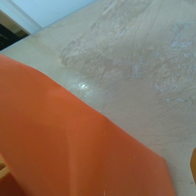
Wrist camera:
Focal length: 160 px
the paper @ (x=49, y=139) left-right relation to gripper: left
